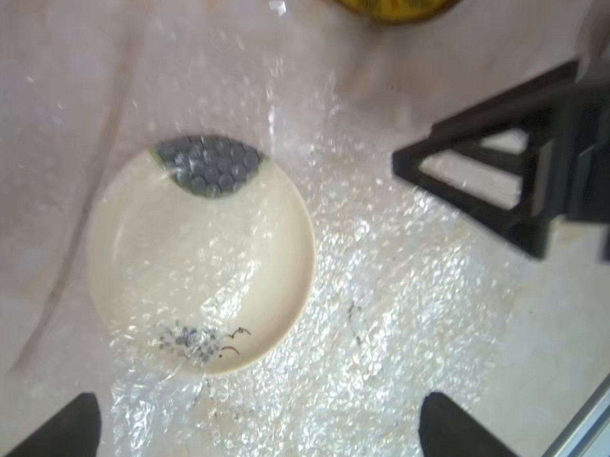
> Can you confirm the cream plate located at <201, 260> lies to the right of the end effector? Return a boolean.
False
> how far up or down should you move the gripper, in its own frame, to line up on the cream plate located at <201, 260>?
Down: 0.040 m.
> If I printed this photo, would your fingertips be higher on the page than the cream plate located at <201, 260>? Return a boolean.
False.
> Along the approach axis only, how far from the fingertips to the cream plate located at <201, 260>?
0.139 m.
